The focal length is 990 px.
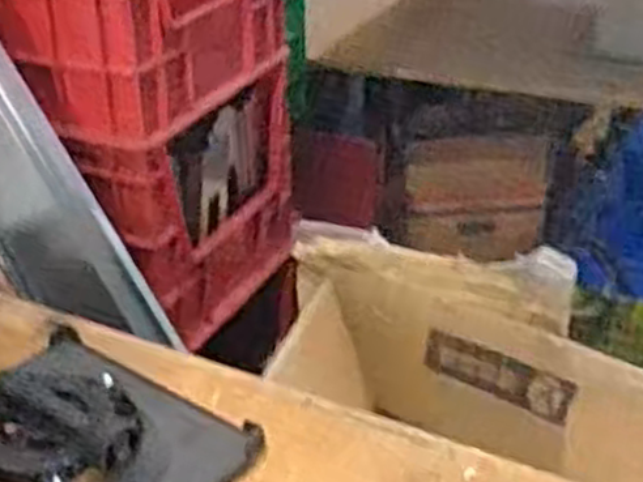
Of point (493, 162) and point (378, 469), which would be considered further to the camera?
point (493, 162)

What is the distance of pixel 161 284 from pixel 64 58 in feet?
1.05

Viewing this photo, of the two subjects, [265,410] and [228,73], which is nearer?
[265,410]

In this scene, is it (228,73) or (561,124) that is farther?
(561,124)

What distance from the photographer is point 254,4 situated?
4.427 ft

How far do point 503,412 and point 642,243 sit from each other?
2.564 ft

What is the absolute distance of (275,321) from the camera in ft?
5.26

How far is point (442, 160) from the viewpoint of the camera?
7.299 feet

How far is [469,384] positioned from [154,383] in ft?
2.06

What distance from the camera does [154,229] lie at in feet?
4.04

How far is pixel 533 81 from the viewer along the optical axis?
2.16 m

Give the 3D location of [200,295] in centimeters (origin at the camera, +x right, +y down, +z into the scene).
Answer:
(-16.9, 7.6, 137.5)

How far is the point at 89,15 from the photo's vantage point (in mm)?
1121

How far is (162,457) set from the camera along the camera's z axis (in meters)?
0.93

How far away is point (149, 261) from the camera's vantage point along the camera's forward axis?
1.25 m

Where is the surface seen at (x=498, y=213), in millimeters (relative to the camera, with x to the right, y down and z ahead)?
(370, -63, 2218)

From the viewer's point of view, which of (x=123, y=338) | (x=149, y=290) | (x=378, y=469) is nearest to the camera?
(x=378, y=469)

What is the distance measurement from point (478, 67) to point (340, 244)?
0.76 metres

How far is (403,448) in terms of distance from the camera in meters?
1.01

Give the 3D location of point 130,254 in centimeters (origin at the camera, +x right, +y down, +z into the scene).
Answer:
(-24.2, 1.7, 123.7)

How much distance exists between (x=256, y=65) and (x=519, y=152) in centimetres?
94.7

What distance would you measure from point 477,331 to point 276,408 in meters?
0.56

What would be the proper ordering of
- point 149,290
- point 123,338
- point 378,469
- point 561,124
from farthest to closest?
point 561,124
point 149,290
point 123,338
point 378,469
